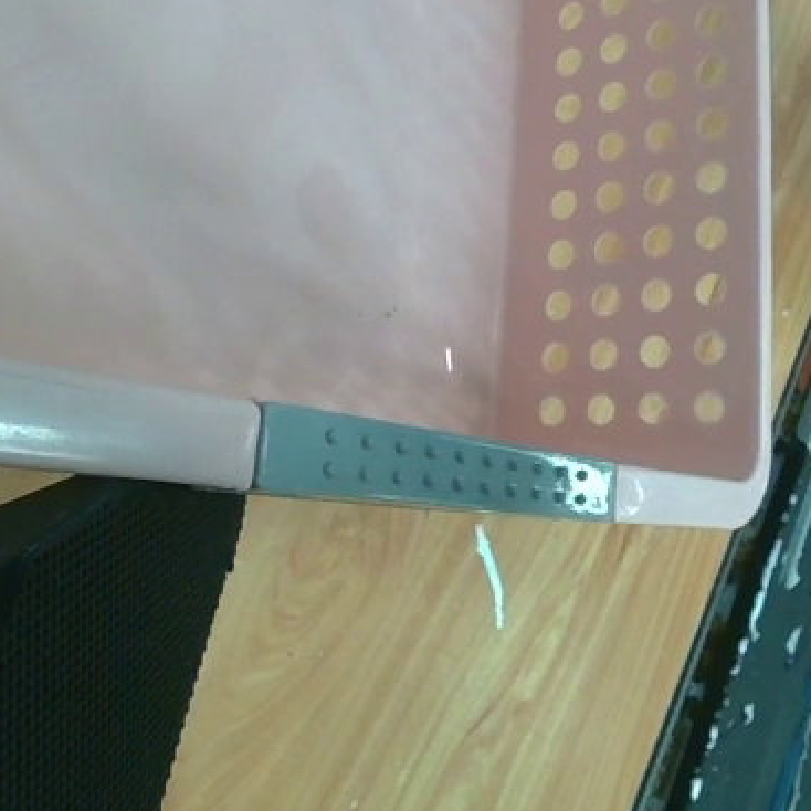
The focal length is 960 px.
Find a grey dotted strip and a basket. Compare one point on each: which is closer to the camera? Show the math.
Grey dotted strip: at (343, 458), depth ~ 12.9 cm
Basket: at (175, 138), depth ~ 21.6 cm
Compare the depths: 12.9 < 21.6
Closer to the camera: grey dotted strip
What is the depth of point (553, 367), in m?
0.265
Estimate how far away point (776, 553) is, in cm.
41.6
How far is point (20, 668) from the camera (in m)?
0.083
